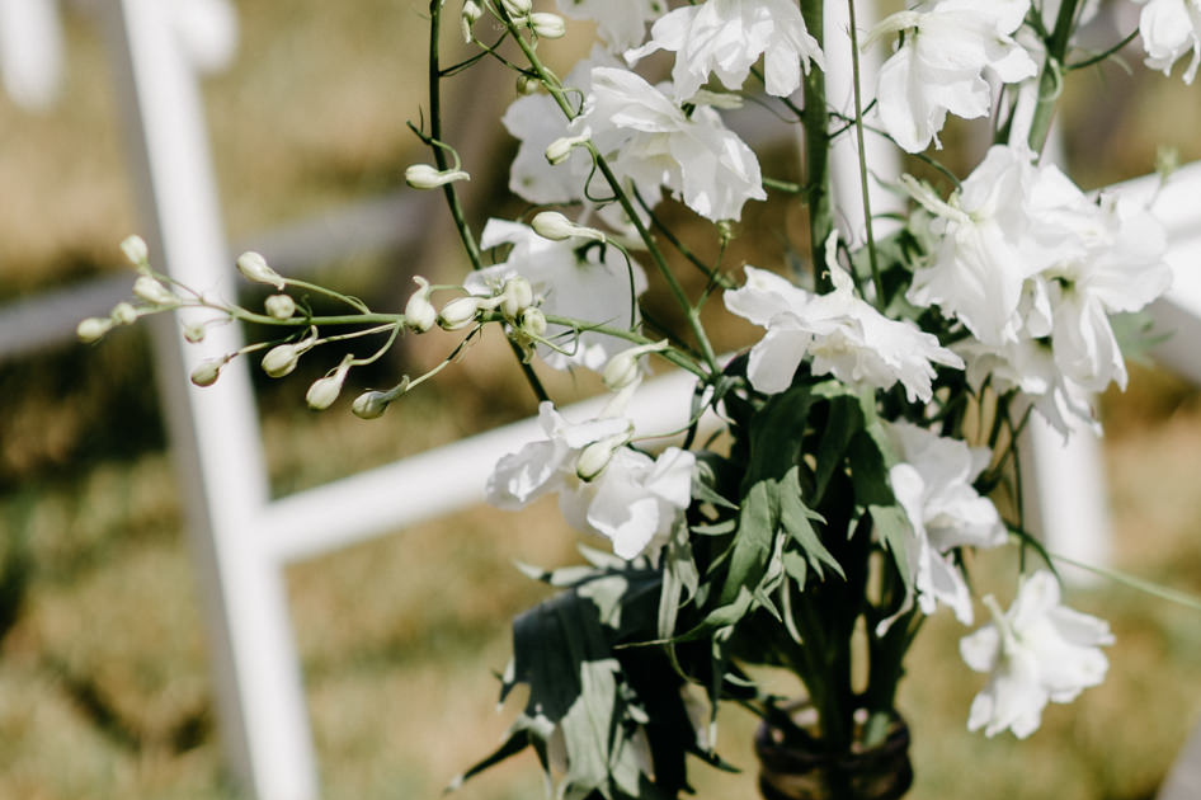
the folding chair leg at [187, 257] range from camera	1.81 m
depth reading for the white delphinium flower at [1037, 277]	1.13 m
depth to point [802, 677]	1.24 m
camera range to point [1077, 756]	1.90 m
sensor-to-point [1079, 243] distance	1.12 m
